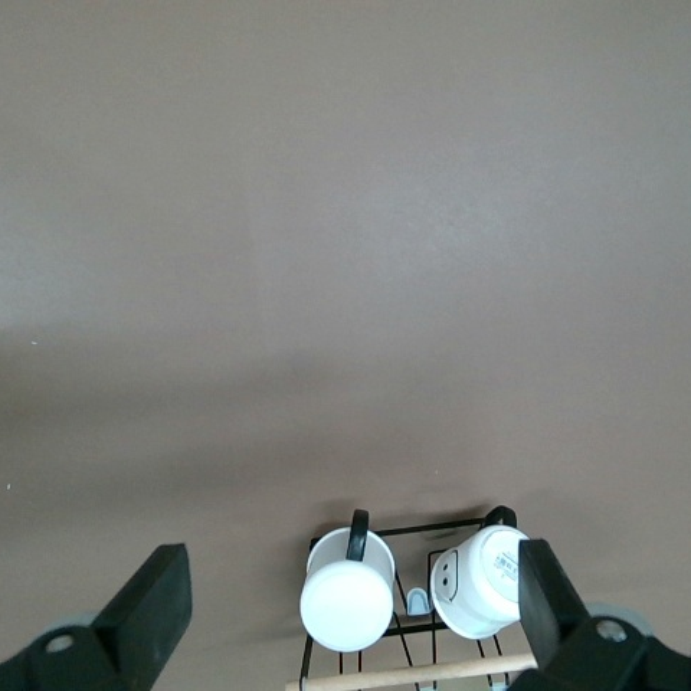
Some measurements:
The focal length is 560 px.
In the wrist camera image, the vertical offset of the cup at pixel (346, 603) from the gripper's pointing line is 21.4 centimeters down.
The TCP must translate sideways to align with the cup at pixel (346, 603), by 2.8 centimeters to the left.
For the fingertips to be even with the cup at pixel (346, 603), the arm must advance 32.3 centimeters.
